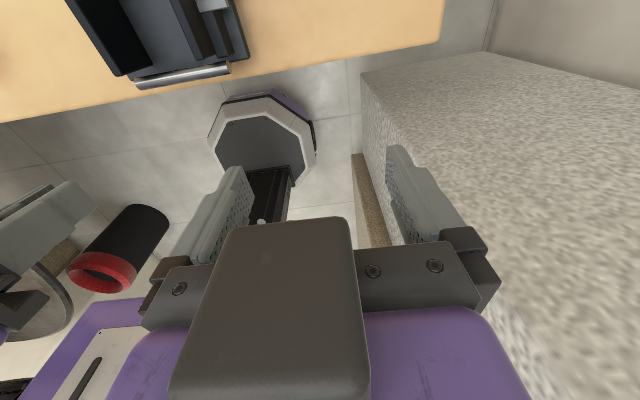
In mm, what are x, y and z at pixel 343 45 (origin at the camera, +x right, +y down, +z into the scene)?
(34, -224, 330)

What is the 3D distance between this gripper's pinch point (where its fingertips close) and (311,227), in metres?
0.106

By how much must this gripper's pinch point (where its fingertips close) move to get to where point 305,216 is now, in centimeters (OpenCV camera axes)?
(-10.3, 13.9, 150.4)

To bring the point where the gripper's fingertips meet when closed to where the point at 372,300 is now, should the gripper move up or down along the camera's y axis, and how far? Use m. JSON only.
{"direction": "down", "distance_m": 0.045}

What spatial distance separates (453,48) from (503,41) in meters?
0.176

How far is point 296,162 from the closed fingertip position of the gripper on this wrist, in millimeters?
947

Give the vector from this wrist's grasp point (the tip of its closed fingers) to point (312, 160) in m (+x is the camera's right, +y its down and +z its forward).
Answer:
(-0.034, -0.176, 0.965)

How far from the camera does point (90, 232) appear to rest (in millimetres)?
1748

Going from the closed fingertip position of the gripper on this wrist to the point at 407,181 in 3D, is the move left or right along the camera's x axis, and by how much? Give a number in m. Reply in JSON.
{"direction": "right", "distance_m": 0.047}

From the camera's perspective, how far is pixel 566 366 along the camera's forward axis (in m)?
0.180

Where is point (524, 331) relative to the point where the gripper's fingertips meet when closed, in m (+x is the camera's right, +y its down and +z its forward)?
(0.191, 0.139, 0.052)

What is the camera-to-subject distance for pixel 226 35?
0.298 metres

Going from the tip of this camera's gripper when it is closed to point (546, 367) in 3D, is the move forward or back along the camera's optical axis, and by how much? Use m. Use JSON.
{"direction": "forward", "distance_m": 0.032}

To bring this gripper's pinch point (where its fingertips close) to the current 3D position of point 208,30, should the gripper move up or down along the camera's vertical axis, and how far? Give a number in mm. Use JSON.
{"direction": "up", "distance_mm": 191}

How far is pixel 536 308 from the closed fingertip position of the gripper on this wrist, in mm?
245

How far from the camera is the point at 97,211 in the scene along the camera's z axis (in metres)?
1.609

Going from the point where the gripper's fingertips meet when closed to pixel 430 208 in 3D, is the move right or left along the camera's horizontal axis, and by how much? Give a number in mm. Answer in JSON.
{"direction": "right", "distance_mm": 50}

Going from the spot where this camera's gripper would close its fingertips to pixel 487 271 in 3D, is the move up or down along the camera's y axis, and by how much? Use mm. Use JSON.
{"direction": "down", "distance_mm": 41}

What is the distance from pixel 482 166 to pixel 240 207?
0.408m

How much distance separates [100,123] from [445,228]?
1701 mm
